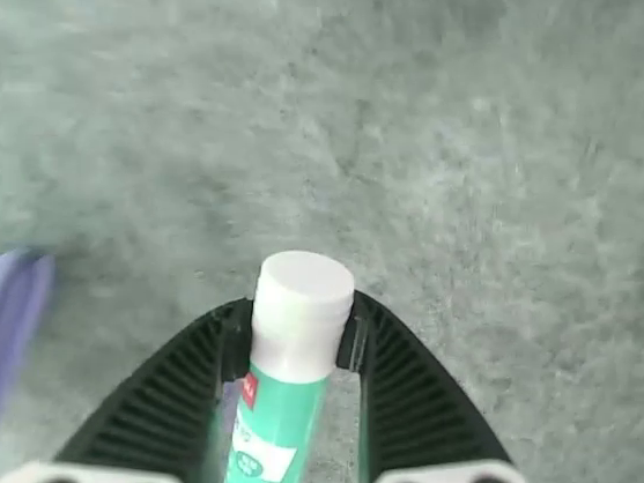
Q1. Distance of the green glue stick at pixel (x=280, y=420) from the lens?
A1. 128 millimeters

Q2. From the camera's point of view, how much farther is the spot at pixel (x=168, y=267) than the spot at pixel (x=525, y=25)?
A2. 47 millimeters

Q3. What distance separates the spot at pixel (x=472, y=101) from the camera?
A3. 183 millimeters

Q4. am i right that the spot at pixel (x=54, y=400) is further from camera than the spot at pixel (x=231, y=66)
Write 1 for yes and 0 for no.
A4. 1

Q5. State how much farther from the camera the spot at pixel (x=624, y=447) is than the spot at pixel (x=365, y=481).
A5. 145 millimeters

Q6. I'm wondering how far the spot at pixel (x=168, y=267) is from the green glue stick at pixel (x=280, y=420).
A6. 111 millimeters

